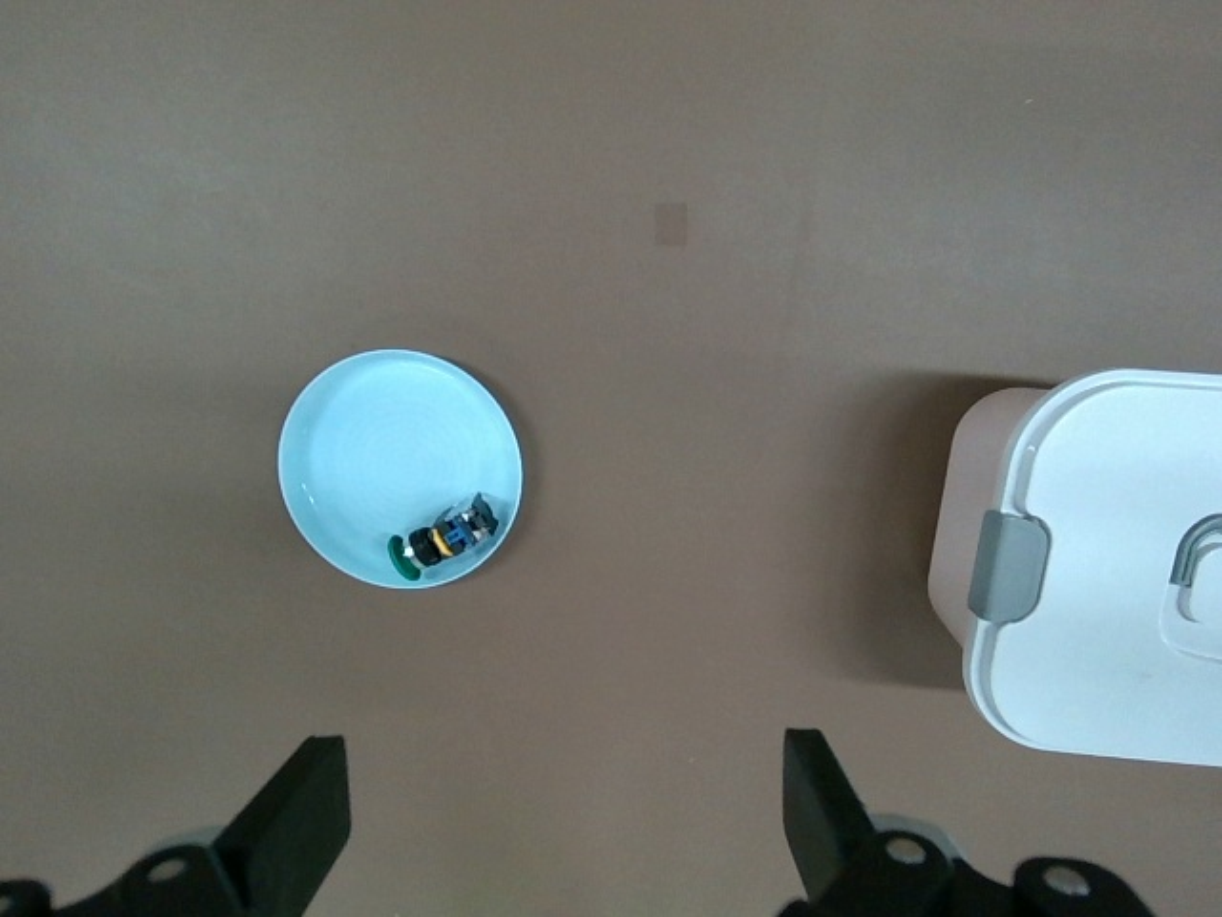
the blue plate depth (from camera): 574 millimeters.
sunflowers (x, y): No sunflowers in this image.
white lidded box position in the image: (1117, 575)
